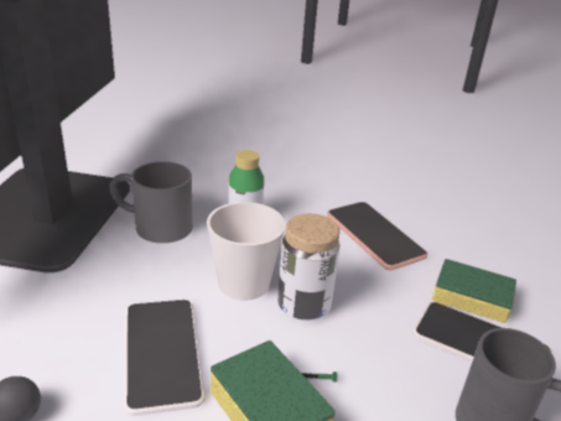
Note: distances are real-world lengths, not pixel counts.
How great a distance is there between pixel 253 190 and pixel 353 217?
0.157m

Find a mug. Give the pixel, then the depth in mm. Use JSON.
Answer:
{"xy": [157, 206], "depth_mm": 732}

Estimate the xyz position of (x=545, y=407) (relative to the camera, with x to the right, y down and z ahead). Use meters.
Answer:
(0.262, 0.195, 0.570)

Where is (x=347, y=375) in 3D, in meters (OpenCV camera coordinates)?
(0.067, 0.167, 0.591)

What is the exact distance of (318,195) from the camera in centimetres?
89.2

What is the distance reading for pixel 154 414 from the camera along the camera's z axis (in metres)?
0.538

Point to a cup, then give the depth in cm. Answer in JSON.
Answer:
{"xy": [239, 260], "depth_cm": 63.6}

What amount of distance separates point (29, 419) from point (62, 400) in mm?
39

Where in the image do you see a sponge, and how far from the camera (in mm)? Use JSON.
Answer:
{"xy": [271, 404], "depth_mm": 510}

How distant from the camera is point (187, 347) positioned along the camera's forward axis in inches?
23.62

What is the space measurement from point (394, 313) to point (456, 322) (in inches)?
2.74

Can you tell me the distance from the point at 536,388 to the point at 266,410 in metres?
0.227

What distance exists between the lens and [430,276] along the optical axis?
2.422 ft

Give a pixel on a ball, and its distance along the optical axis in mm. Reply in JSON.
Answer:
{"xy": [14, 401], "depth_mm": 498}

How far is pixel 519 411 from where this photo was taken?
49.4cm

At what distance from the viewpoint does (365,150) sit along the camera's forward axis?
103.2 cm

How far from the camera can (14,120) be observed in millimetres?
693

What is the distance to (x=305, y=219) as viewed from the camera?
630mm
